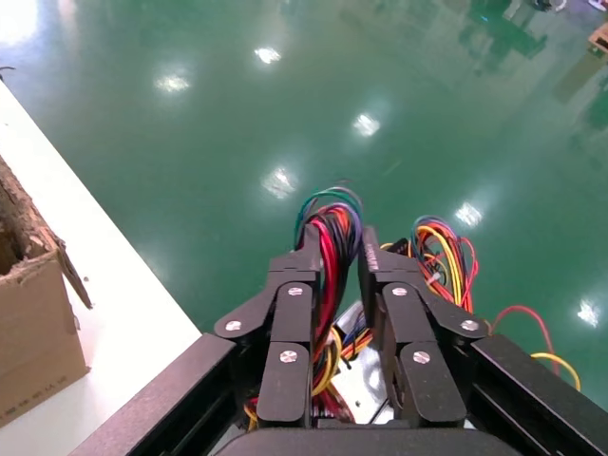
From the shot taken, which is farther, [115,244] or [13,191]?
[115,244]

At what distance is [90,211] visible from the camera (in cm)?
67.8

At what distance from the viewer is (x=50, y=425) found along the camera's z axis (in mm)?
486

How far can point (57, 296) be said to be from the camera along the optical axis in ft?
1.233

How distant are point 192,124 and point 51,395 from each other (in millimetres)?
659

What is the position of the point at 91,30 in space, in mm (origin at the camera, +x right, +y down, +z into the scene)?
(-547, -509, 1079)

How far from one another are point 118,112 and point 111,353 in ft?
1.923

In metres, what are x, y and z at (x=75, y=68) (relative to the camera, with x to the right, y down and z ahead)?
(-0.532, -0.371, 0.974)

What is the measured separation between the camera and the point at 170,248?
0.757 metres

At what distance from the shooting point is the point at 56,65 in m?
0.964

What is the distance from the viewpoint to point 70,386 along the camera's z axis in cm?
51.7

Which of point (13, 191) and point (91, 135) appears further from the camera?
point (91, 135)

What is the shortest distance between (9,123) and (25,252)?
487 millimetres

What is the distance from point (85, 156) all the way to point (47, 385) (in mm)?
491

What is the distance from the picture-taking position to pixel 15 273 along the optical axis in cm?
32.1

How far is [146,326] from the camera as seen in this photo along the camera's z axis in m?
0.590

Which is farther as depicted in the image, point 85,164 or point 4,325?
point 85,164

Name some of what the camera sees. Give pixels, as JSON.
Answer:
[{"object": "wires", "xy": [335, 222]}]
